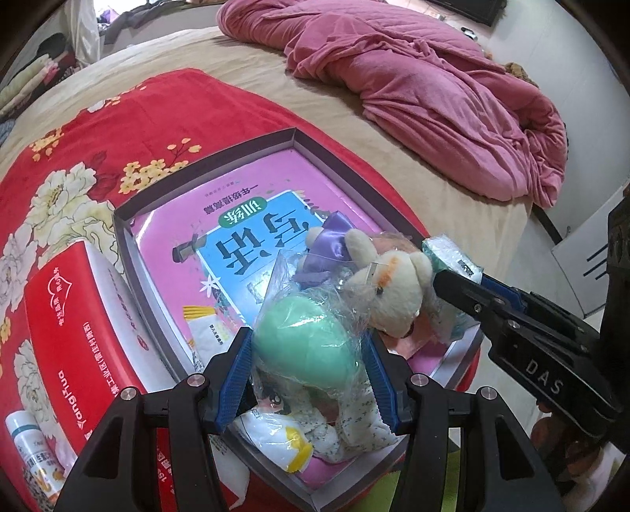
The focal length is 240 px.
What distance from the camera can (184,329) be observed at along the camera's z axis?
169 millimetres

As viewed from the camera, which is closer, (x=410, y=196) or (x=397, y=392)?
(x=397, y=392)

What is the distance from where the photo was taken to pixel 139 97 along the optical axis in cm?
30.2

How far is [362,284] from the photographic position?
0.139m

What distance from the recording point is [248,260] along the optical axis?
20.4cm

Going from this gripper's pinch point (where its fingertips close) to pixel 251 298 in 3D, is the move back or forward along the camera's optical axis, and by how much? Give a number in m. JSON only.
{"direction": "forward", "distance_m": 0.060}

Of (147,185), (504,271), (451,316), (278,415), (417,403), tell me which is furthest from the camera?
(504,271)

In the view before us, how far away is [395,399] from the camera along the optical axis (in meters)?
0.070

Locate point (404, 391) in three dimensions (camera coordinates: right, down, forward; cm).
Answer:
(3.2, 4.2, 7.2)

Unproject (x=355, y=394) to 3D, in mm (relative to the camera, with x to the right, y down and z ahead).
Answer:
(25, 70, 123)

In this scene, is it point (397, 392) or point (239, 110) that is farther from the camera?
point (239, 110)

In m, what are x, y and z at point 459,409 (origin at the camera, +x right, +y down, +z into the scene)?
(0.051, 0.048, 0.062)

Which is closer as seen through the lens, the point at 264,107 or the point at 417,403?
the point at 417,403

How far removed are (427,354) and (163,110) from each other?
51.6 centimetres

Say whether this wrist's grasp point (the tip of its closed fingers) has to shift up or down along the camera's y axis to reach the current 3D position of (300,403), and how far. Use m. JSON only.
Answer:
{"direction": "down", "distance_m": 0.044}

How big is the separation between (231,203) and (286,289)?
0.482 ft

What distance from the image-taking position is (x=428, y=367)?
188 millimetres

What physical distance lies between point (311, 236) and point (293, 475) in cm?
18.4

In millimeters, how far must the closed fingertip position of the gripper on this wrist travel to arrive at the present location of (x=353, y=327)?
28

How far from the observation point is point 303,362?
0.100 metres

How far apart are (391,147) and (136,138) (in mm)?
400

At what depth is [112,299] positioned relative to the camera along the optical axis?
106 mm

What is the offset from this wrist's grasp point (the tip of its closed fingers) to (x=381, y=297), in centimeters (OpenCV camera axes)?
(4.3, -1.8, 1.3)

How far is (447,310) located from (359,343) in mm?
80

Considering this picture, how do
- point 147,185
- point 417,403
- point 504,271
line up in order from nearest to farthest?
point 417,403 → point 147,185 → point 504,271

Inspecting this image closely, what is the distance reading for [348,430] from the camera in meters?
0.121

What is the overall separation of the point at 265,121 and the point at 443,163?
0.280 m
